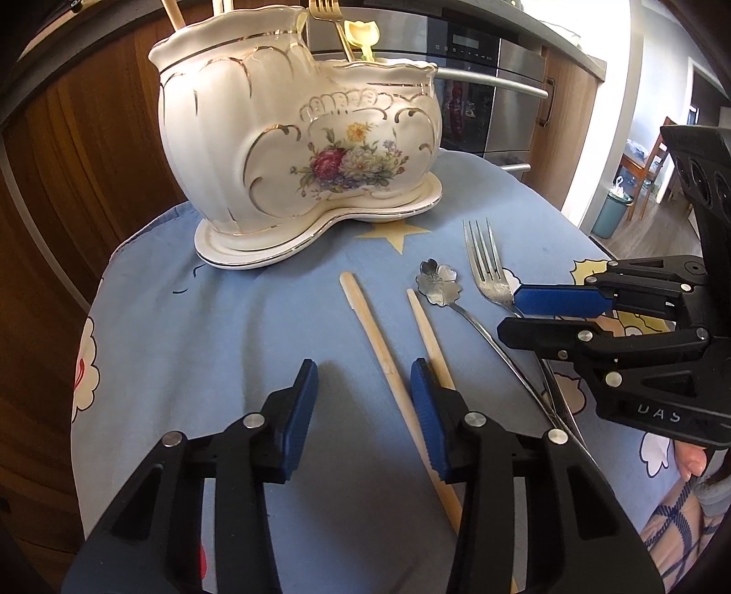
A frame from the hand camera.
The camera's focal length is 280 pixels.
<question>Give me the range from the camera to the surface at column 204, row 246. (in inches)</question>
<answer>Roughly 6.3 inches.</answer>
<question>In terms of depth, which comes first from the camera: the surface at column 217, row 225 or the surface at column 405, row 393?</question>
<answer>The surface at column 405, row 393.</answer>
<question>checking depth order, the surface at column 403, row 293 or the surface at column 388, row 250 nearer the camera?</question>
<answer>The surface at column 403, row 293.</answer>
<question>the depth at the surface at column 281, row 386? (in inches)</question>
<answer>Roughly 4.9 inches.</answer>
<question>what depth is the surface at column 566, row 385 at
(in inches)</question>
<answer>Roughly 4.6 inches.</answer>
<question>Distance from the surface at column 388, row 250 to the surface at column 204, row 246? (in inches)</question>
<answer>Roughly 4.8 inches.</answer>
